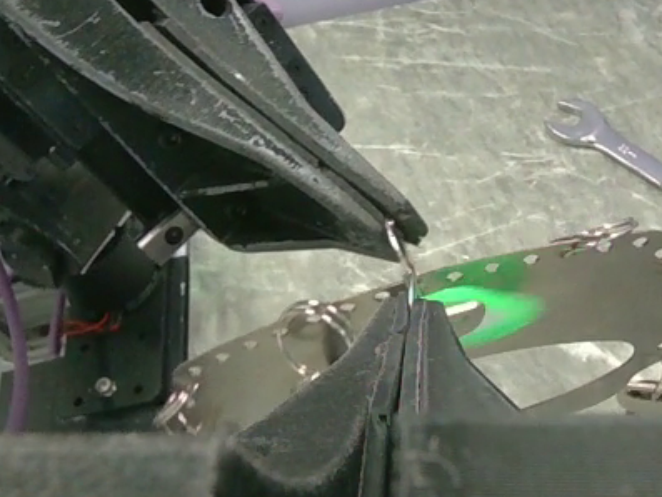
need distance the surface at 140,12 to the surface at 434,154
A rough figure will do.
40 centimetres.
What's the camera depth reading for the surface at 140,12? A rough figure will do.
20 centimetres.
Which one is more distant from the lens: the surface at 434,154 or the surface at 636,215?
The surface at 434,154.
